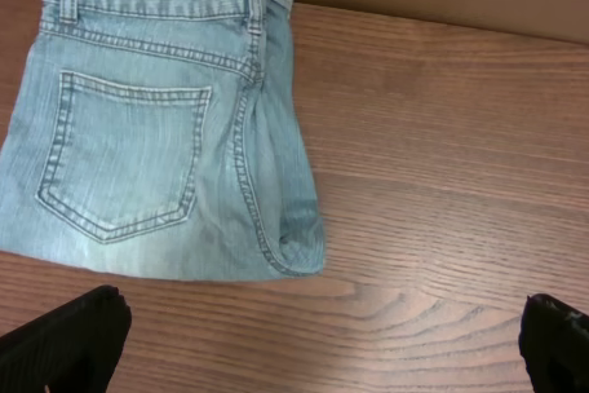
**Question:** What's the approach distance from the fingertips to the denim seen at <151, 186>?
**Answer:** 21.9 cm.

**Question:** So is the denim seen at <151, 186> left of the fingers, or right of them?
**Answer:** Left.

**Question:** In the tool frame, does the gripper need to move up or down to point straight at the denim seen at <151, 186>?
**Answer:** Down.

